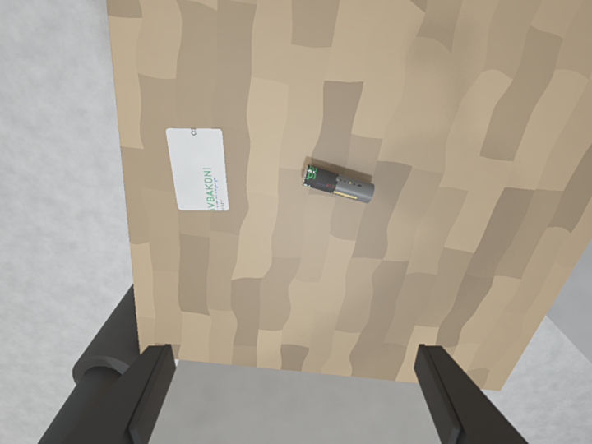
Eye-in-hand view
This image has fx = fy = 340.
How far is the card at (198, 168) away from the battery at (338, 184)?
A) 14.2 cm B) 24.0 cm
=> A) 14.2 cm
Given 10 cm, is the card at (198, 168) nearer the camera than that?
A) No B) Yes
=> A) No
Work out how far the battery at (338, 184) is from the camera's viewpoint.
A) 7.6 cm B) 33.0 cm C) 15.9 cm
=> B) 33.0 cm
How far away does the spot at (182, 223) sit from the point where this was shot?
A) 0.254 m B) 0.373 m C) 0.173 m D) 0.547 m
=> B) 0.373 m
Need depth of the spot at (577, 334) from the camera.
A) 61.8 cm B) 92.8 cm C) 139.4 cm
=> A) 61.8 cm
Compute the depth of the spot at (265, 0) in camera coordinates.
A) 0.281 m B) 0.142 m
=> A) 0.281 m
